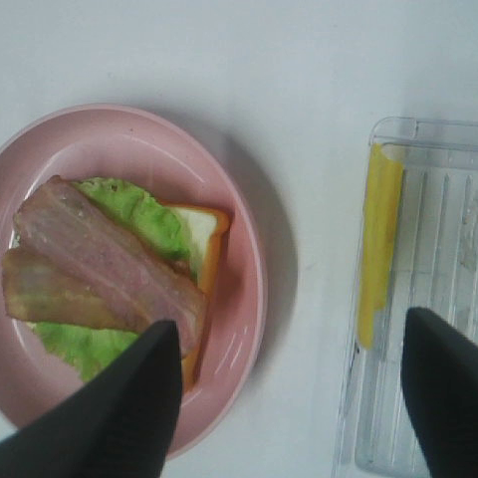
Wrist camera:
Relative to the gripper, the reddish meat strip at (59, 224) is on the left.
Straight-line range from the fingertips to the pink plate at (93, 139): 23.7 centimeters.
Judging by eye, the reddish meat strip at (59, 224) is 28.9 centimeters from the camera.
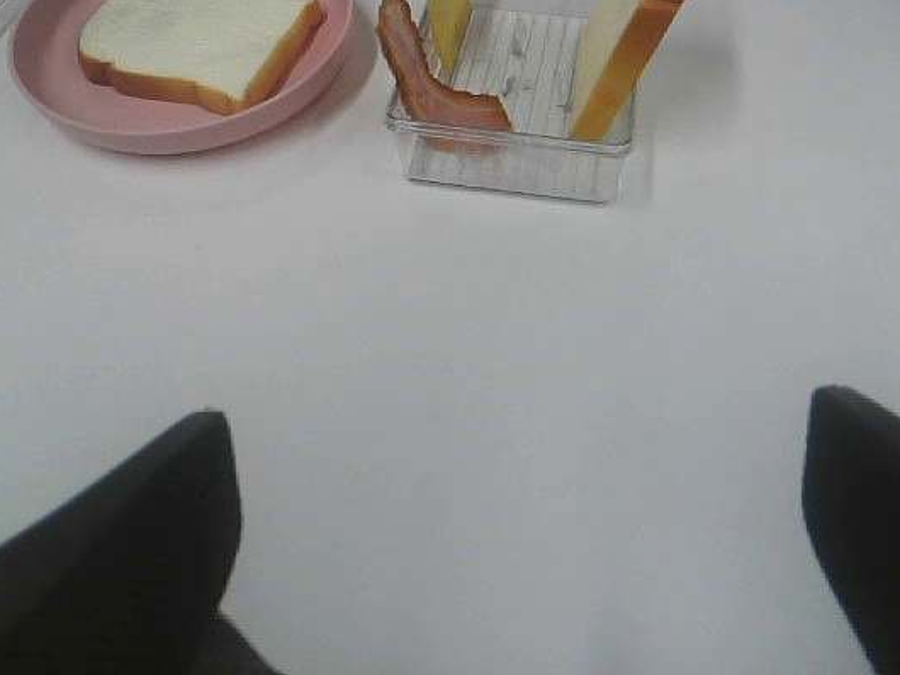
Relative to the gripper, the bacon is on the left.
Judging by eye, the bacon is 46.6 centimeters from the camera.
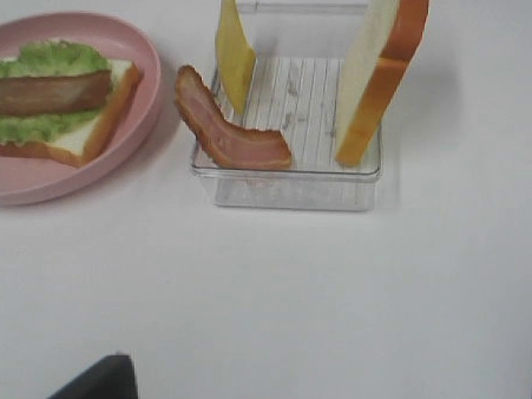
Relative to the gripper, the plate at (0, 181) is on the left.
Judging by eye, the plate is 45.8 centimeters from the camera.
